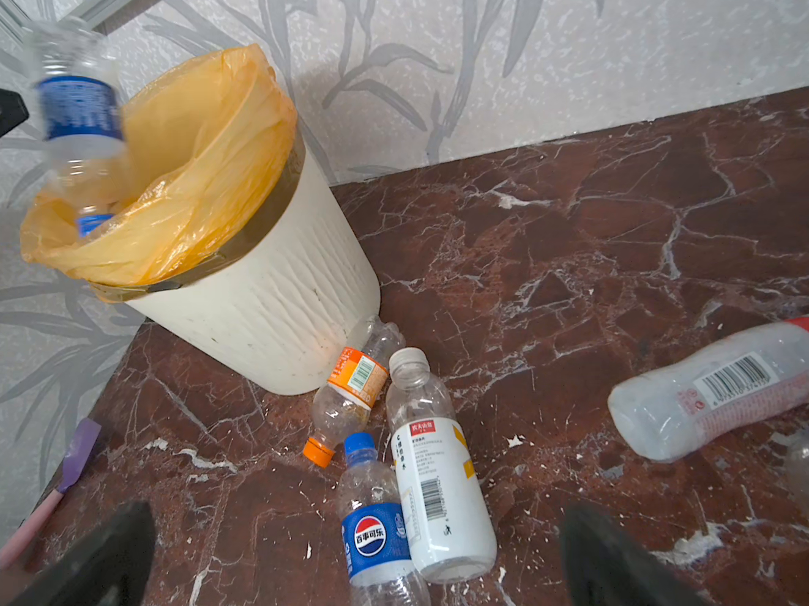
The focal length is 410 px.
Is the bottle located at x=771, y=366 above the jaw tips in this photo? yes
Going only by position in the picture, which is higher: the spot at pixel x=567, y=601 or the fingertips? the fingertips
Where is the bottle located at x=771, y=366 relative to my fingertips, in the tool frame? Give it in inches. right 11.1, then down 3.3, then forward 6.5
